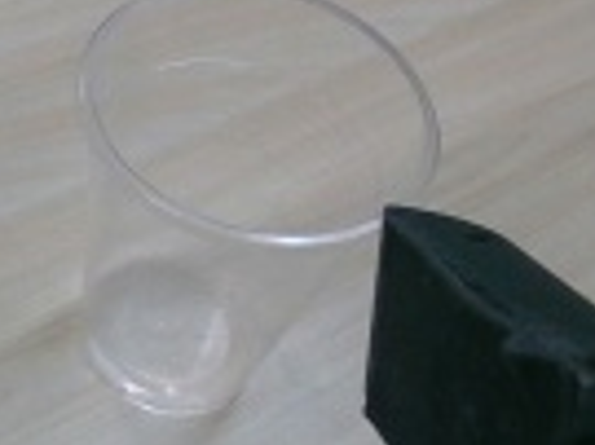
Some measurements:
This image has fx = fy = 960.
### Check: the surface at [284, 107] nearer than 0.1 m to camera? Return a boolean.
False

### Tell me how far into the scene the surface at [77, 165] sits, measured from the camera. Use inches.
Approximately 11 in

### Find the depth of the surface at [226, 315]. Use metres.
Approximately 0.20 m

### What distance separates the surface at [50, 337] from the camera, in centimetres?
Approximately 25 cm

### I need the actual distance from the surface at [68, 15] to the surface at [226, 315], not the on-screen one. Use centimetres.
Approximately 16 cm

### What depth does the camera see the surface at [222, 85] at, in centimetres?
Approximately 23 cm

